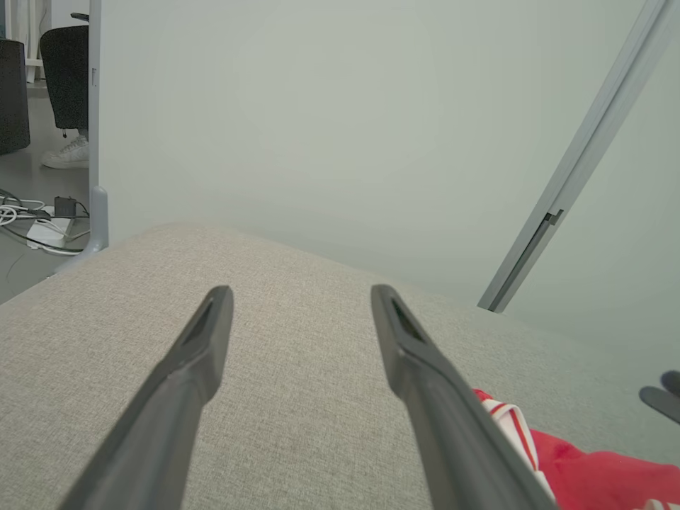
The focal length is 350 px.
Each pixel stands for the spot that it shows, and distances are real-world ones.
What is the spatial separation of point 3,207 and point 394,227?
3.967 feet

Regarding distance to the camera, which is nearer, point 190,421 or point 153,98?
point 190,421

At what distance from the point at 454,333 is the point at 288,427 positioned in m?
0.248

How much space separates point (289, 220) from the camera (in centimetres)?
78.7

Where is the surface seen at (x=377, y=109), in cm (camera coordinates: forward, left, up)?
(68.9, -7.2, 28.0)

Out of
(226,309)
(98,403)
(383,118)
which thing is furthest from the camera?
(383,118)

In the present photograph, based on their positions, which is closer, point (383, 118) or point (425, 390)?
point (425, 390)

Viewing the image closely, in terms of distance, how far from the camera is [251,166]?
749mm

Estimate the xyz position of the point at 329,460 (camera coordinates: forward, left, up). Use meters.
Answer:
(0.224, 0.007, -0.136)

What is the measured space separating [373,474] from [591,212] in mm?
743

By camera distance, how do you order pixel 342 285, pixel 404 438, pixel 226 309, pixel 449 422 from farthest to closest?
1. pixel 342 285
2. pixel 404 438
3. pixel 226 309
4. pixel 449 422

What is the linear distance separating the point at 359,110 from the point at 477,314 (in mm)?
440

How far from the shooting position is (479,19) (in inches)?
24.56

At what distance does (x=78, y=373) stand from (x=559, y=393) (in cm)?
43.7

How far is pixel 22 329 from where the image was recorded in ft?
0.819

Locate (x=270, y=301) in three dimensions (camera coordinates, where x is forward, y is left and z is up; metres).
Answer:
(0.367, 0.074, -0.049)

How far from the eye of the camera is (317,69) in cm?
67.0

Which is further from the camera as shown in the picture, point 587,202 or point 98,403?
point 587,202

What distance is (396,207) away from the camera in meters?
0.756

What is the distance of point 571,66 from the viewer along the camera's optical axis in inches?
25.26

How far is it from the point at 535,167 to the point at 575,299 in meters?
0.321

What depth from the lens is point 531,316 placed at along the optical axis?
83.0cm

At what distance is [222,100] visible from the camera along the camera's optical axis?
703 millimetres
